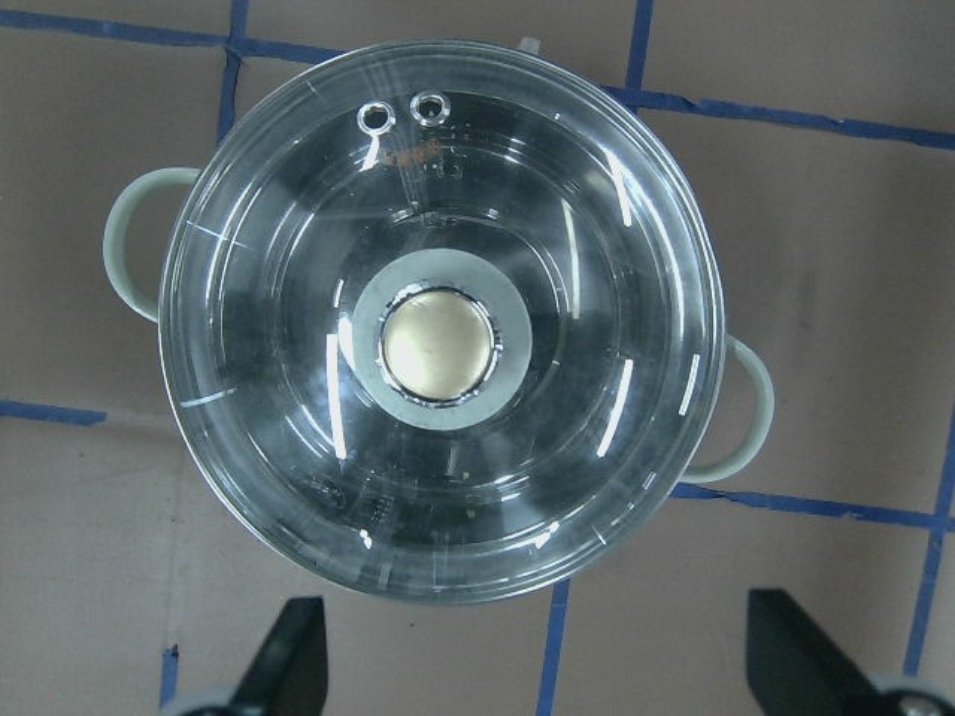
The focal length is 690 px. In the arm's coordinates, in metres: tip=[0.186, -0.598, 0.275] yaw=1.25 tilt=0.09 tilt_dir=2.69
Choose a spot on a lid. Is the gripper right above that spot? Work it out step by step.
Lid: pixel (442, 305)
Where the gripper would land: (500, 453)
Gap right in the picture: about -0.022 m
Gap up in the picture: about 0.074 m
Picture right, in the arm's axes = (cos(yaw), sin(yaw)) = (cos(1.25), sin(1.25)) = (0.315, 0.949)
Picture up, in the arm's axes = (-sin(yaw), cos(yaw)) = (-0.949, 0.315)
Move = gap right * picture right + gap up * picture up = -0.022 * (0.315, 0.949) + 0.074 * (-0.949, 0.315) = (-0.077, 0.002) m
New position = tip + move = (0.186, -0.598) + (-0.077, 0.002) = (0.109, -0.596) m
Length of the move = sqrt((-0.077)^2 + 0.002^2) = 0.077 m
Lined up (within 0.02 m)? 0.077 >= 0.02, so no
